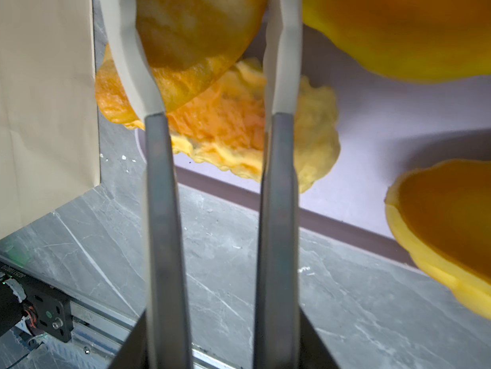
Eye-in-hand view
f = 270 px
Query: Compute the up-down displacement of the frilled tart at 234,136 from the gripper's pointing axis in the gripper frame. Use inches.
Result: 1.1 up
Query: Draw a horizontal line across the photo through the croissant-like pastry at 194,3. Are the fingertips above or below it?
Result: below
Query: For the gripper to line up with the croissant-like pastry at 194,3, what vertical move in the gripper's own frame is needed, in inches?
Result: 3.5 up
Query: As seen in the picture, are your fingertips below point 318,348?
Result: no
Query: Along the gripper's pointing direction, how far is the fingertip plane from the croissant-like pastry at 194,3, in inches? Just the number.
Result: 2.0
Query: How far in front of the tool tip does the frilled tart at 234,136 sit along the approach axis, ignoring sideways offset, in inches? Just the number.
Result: 2.9
